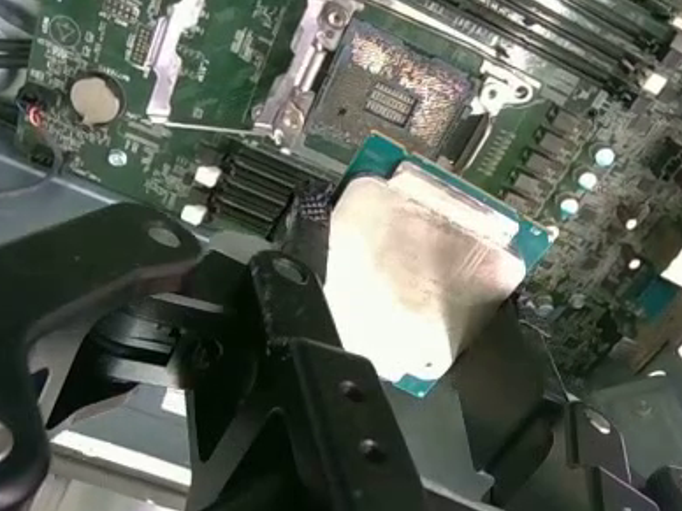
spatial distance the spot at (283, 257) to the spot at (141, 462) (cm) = 12
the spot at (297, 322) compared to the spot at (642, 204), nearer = spot at (297, 322)
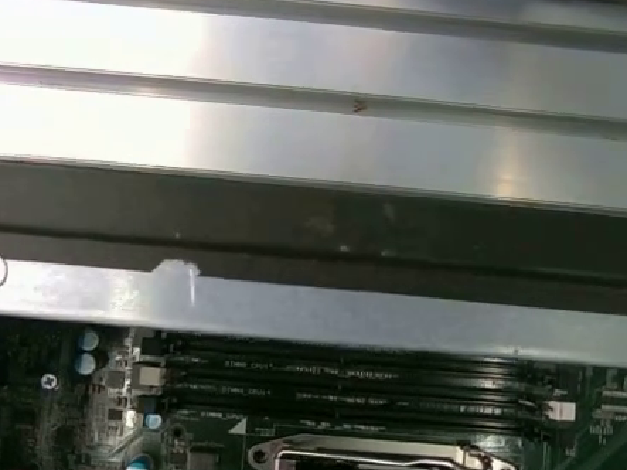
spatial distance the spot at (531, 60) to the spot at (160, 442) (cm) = 23
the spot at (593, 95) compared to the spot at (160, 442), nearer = spot at (160, 442)
